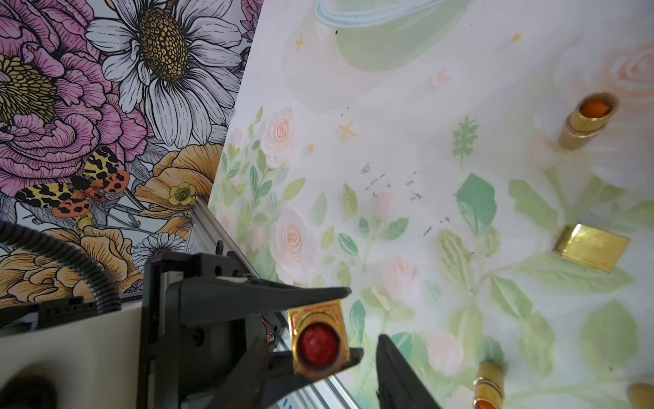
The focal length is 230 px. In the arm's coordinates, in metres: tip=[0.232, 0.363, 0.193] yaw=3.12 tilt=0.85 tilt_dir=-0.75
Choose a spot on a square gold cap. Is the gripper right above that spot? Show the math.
Square gold cap: pixel (590, 247)
Spot straight below the gripper: (332, 338)
Offset right in the picture ~ 0.104 m
Offset up in the picture ~ 0.033 m
Picture right, in the arm's axes = (cos(yaw), sin(yaw)) = (cos(3.12), sin(3.12)) = (-1.000, 0.022)
Picture up, in the arm's axes = (-sin(yaw), cos(yaw)) = (-0.022, -1.000)
Move = offset right * picture right + offset up * picture up = 0.104 * (-1.000, 0.022) + 0.033 * (-0.022, -1.000) = (-0.105, -0.031) m
Goal = tip + move = (0.232, 0.363) + (-0.105, -0.031) = (0.127, 0.332) m
Length of the move = sqrt((-0.105)**2 + (-0.031)**2) = 0.109 m
Lined up (within 0.02 m)? 0.109 >= 0.02, so no
